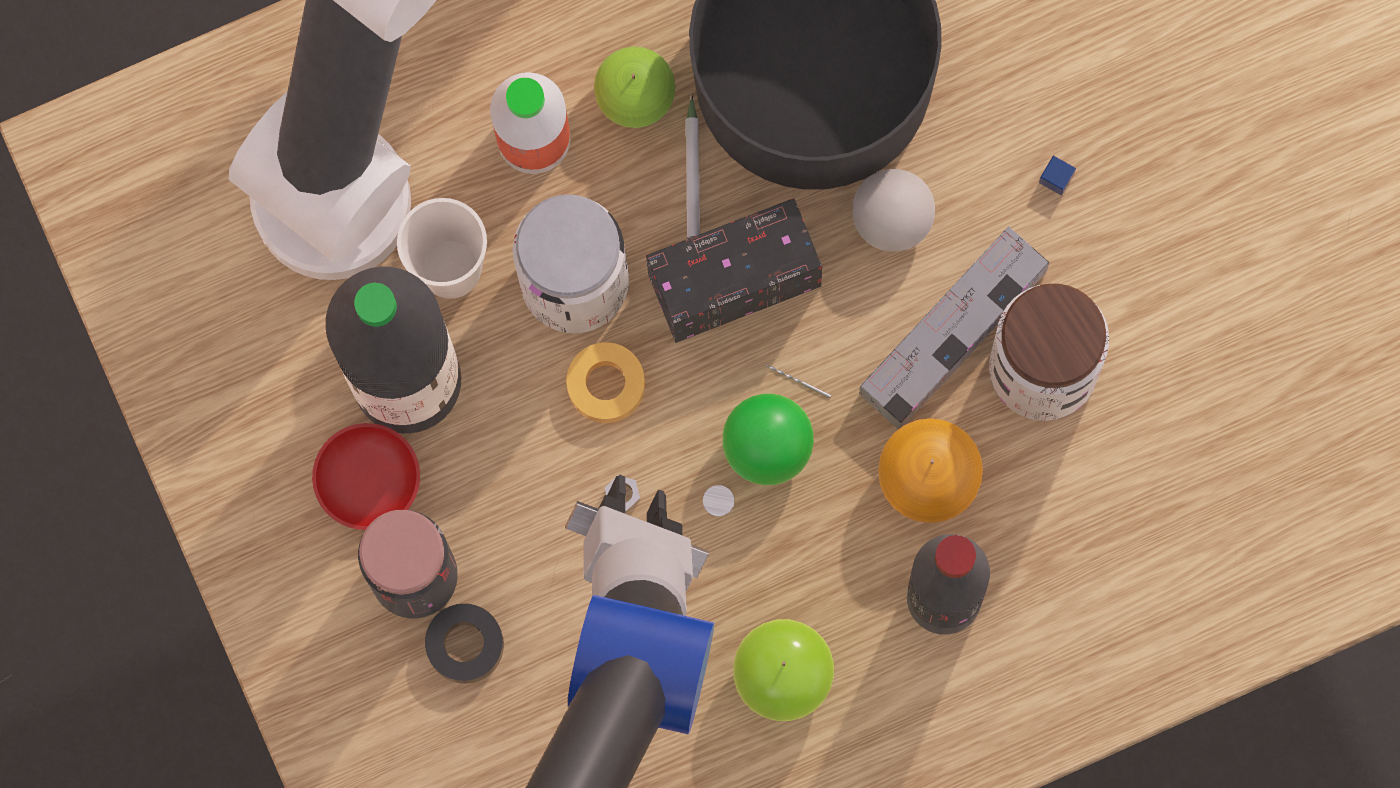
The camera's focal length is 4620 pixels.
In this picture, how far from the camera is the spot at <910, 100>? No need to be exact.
12 ft.

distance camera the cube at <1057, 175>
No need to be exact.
12 ft.

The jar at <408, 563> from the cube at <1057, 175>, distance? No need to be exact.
2 ft.

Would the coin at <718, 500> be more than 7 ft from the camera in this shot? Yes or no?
Yes.

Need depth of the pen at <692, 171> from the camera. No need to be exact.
12 ft.

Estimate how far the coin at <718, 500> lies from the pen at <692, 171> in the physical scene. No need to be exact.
1 ft.

